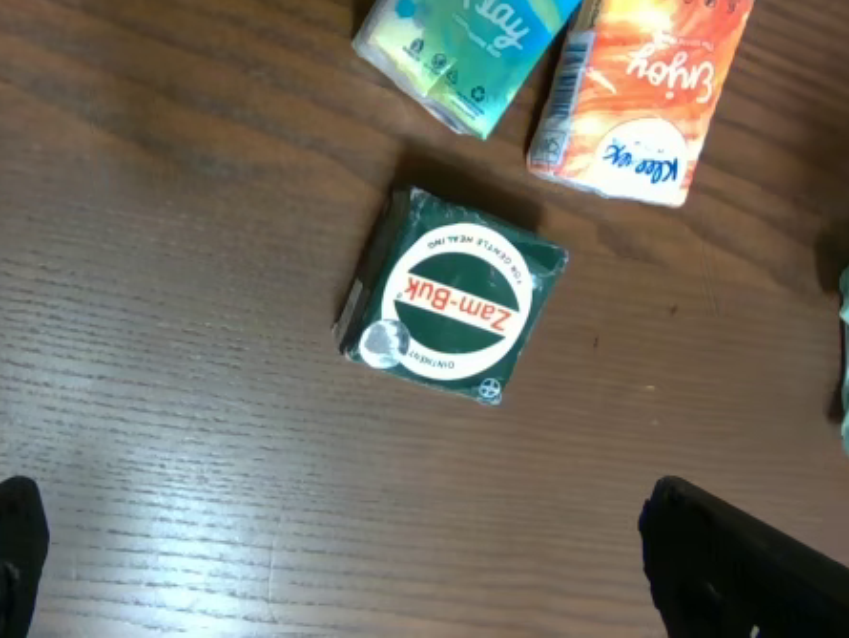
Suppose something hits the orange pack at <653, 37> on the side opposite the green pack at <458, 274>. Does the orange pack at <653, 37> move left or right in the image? left
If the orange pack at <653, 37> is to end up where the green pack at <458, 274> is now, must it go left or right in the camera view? left
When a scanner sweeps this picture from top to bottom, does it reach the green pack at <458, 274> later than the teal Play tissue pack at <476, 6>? yes
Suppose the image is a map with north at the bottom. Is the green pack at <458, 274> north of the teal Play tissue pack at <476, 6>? yes
